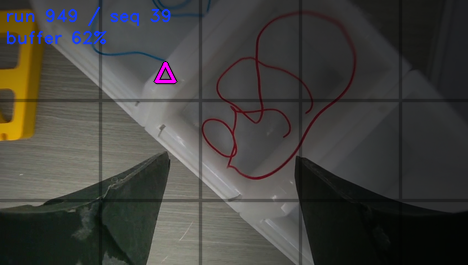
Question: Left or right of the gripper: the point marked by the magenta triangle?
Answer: left

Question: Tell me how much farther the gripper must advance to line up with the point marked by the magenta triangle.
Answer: 5.9 cm

